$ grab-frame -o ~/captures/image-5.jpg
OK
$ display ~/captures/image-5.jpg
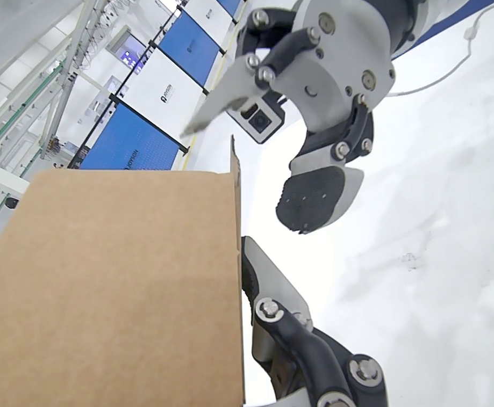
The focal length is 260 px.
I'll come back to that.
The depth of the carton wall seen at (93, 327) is six centimetres.
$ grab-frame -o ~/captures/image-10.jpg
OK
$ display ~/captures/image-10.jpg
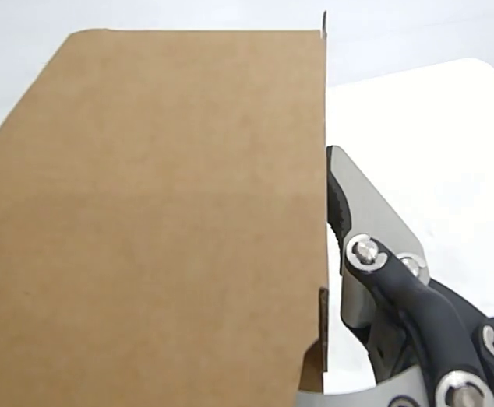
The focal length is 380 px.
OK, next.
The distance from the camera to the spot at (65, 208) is eight centimetres.
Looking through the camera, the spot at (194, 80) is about ten centimetres away.
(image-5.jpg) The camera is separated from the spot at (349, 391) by six centimetres.
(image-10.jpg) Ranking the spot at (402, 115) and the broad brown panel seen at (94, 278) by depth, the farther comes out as the spot at (402, 115).
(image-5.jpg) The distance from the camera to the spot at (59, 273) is seven centimetres.
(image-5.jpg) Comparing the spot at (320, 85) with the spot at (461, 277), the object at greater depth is the spot at (461, 277).
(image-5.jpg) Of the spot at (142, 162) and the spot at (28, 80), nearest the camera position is the spot at (142, 162).
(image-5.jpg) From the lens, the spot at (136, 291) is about six centimetres away.
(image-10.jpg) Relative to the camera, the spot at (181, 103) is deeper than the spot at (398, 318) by two centimetres.
